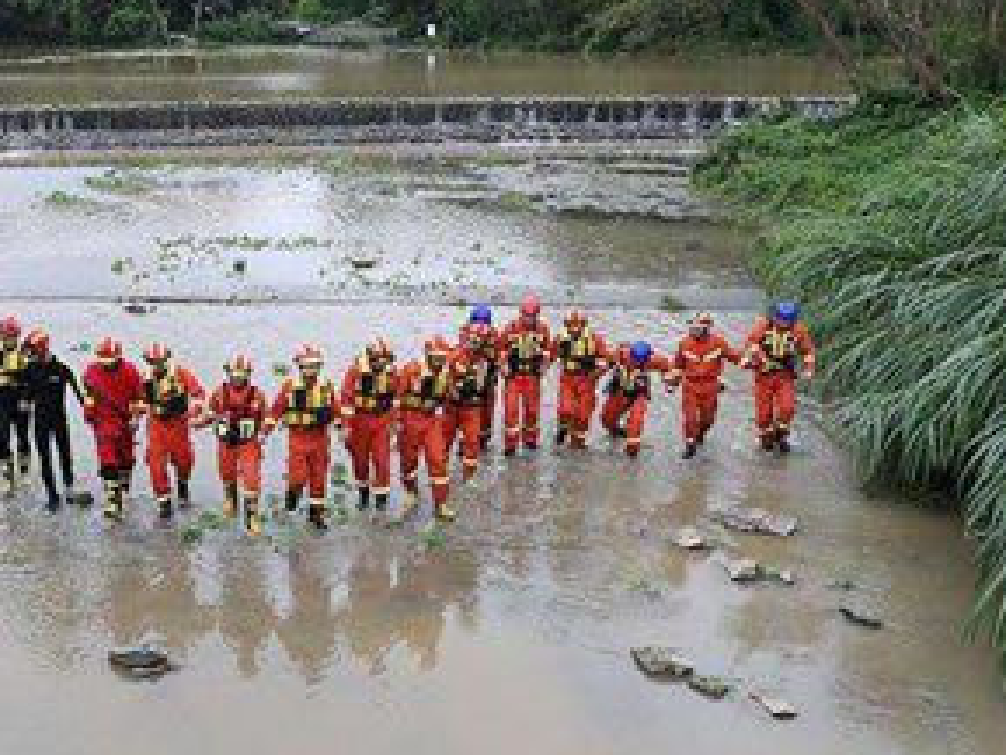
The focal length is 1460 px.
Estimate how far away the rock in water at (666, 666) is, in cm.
814.8
